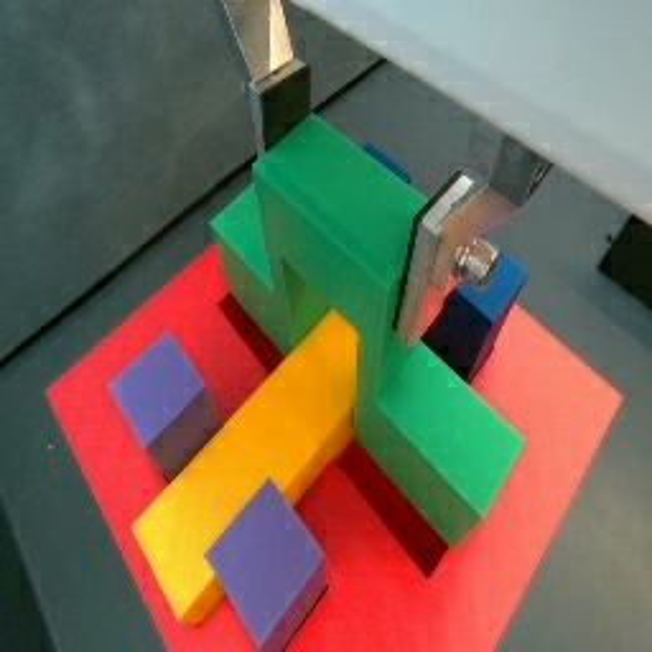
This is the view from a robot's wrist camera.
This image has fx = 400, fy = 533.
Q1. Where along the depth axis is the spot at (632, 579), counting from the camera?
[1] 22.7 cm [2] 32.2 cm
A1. [1] 22.7 cm

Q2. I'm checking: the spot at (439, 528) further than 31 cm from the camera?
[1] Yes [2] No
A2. [2] No

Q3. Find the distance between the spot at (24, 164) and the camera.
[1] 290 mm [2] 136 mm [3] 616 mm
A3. [1] 290 mm

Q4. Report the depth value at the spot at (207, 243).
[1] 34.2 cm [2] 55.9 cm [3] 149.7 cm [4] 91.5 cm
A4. [1] 34.2 cm

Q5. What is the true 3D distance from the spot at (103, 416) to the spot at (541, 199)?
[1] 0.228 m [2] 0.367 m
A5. [2] 0.367 m

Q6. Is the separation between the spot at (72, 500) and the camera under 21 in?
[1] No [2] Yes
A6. [2] Yes

